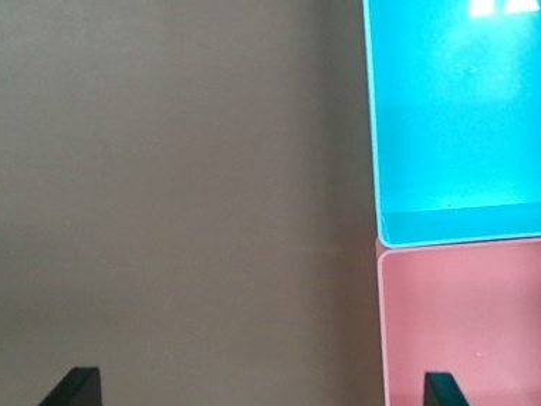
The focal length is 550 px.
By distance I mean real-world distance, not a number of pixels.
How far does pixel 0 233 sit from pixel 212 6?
0.352 metres

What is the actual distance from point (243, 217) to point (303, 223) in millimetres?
67

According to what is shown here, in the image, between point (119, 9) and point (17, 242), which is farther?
point (17, 242)

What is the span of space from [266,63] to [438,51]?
185 mm

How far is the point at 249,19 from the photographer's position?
1.905ft

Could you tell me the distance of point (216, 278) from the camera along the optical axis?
0.639 m

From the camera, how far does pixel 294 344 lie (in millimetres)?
647

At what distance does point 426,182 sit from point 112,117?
354 millimetres

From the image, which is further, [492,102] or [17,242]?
[17,242]

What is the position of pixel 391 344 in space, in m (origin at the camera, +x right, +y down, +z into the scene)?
(0.142, 0.165, 0.640)

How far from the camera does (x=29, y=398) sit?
68.3cm

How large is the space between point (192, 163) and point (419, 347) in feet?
1.105

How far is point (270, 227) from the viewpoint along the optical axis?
623 millimetres

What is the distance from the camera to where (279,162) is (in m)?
0.608

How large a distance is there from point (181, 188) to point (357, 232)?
203 mm

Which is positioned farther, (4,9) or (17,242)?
(17,242)

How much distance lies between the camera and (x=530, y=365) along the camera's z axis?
2.081 feet

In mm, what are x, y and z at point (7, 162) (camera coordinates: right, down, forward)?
(-293, -46, 629)

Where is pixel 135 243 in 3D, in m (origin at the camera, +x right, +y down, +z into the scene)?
(-0.152, 0.045, 0.637)

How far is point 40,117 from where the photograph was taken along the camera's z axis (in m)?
0.617

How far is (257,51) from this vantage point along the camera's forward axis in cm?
58.7
